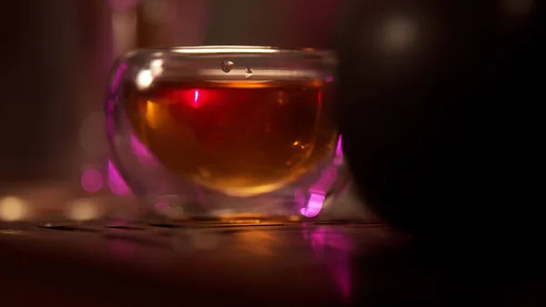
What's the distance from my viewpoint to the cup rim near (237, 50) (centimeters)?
31.2cm, roughly.
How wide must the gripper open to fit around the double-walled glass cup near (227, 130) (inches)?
About 2.7in, judging by the image.
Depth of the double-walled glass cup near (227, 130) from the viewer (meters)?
Somewhere near 0.309m.
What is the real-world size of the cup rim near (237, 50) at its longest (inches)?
close to 2.3in
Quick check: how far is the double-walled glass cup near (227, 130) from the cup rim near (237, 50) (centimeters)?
About 2.4cm, straight-line.
